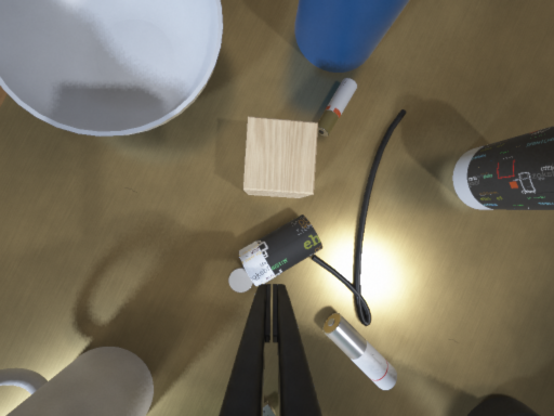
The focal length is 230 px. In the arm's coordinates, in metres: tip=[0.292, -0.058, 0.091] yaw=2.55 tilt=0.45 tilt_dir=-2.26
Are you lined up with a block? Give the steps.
Block: pixel (280, 157)
Spot straight below the gripper: (269, 268)
Offset right in the picture ~ 0.005 m
Offset up in the picture ~ 0.078 m
Picture right, in the arm's axes = (cos(yaw), sin(yaw)) = (cos(2.55), sin(2.55)) = (-0.830, 0.558)
Picture up, in the arm's axes = (-sin(yaw), cos(yaw)) = (-0.558, -0.830)
Move = offset right * picture right + offset up * picture up = 0.005 * (-0.830, 0.558) + 0.078 * (-0.558, -0.830) = (-0.048, -0.062) m
Target = tip + move = (0.292, -0.058) + (-0.048, -0.062) = (0.244, -0.120) m
Distance to move = sqrt((-0.048)**2 + (-0.062)**2) = 0.078 m
Lined up (within 0.02 m)? 0.078 >= 0.02, so no
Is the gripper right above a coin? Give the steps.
Coin: pixel (240, 281)
Spot straight below the gripper: (269, 268)
Offset right in the picture ~ -0.025 m
Offset up in the picture ~ -0.019 m
Picture right, in the arm's axes = (cos(yaw), sin(yaw)) = (cos(2.55), sin(2.55)) = (-0.830, 0.558)
Picture up, in the arm's axes = (-sin(yaw), cos(yaw)) = (-0.558, -0.830)
Move = offset right * picture right + offset up * picture up = -0.025 * (-0.830, 0.558) + (-0.019) * (-0.558, -0.830) = (0.031, 0.002) m
Target = tip + move = (0.292, -0.058) + (0.031, 0.002) = (0.323, -0.056) m
Distance to move = sqrt(0.031**2 + 0.002**2) = 0.031 m
Lined up (within 0.02 m)? 0.031 >= 0.02, so no
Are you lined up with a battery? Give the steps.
Battery: pixel (280, 250)
Spot straight below the gripper: (269, 268)
Offset right in the picture ~ 0.008 m
Offset up in the picture ~ 0.014 m
Picture right, in the arm's axes = (cos(yaw), sin(yaw)) = (cos(2.55), sin(2.55)) = (-0.830, 0.558)
Picture up, in the arm's axes = (-sin(yaw), cos(yaw)) = (-0.558, -0.830)
Move = offset right * picture right + offset up * picture up = 0.008 * (-0.830, 0.558) + 0.014 * (-0.558, -0.830) = (-0.014, -0.007) m
Target = tip + move = (0.292, -0.058) + (-0.014, -0.007) = (0.278, -0.065) m
Distance to move = sqrt((-0.014)**2 + (-0.007)**2) = 0.016 m
Lined up (within 0.02 m)? 0.016 < 0.02, so yes
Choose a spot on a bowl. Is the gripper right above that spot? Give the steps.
Bowl: pixel (107, 60)
Spot straight below the gripper: (269, 268)
Offset right in the picture ~ -0.138 m
Offset up in the picture ~ 0.169 m
Picture right, in the arm's axes = (cos(yaw), sin(yaw)) = (cos(2.55), sin(2.55)) = (-0.830, 0.558)
Picture up, in the arm's axes = (-sin(yaw), cos(yaw)) = (-0.558, -0.830)
Move = offset right * picture right + offset up * picture up = -0.138 * (-0.830, 0.558) + 0.169 * (-0.558, -0.830) = (0.020, -0.217) m
Target = tip + move = (0.292, -0.058) + (0.020, -0.217) = (0.312, -0.275) m
Distance to move = sqrt(0.020**2 + (-0.217)**2) = 0.218 m
Lined up (within 0.02 m)? 0.218 >= 0.02, so no
